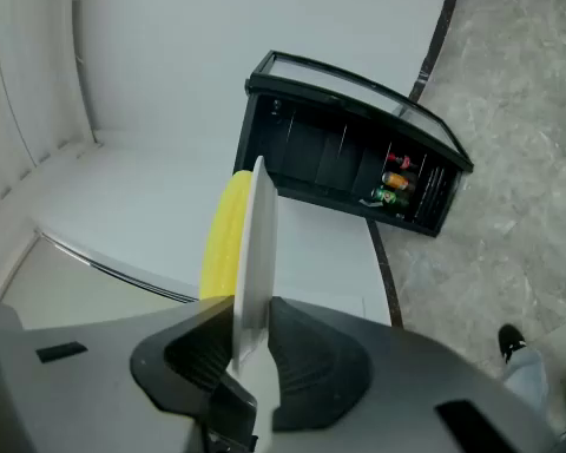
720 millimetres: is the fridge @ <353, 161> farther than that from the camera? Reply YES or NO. YES.
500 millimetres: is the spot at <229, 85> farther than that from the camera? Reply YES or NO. YES.
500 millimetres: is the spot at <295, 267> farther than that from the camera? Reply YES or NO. YES.
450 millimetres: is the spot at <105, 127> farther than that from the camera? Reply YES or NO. YES.
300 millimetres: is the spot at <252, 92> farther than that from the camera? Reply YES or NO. YES.
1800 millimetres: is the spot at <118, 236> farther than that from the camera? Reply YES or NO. NO.
